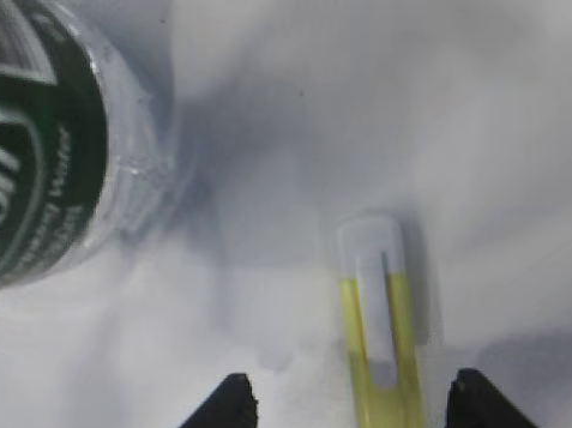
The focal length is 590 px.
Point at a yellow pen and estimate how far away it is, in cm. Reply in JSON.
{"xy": [375, 284], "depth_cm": 12.5}
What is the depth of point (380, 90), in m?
0.129
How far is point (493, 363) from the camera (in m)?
0.137
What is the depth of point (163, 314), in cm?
14.3
